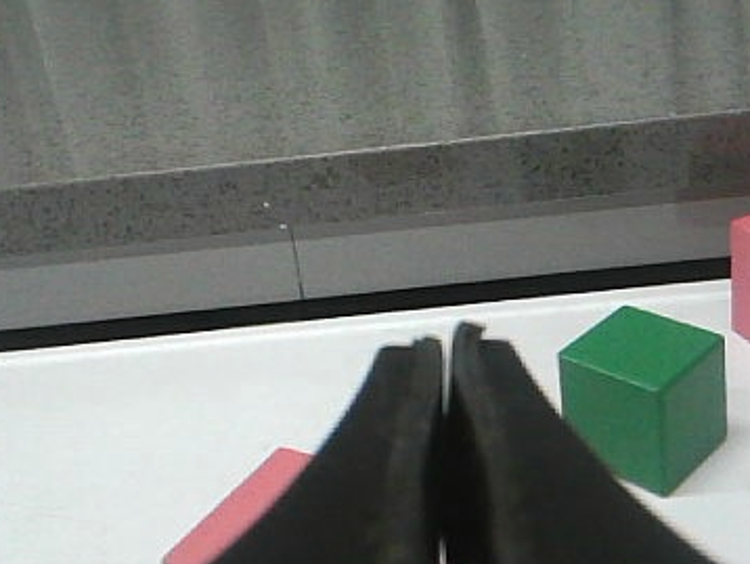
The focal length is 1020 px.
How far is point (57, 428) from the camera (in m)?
0.500
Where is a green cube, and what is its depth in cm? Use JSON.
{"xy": [644, 374], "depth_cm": 39.5}
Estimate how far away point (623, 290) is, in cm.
56.4
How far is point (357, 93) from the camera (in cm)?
63.6
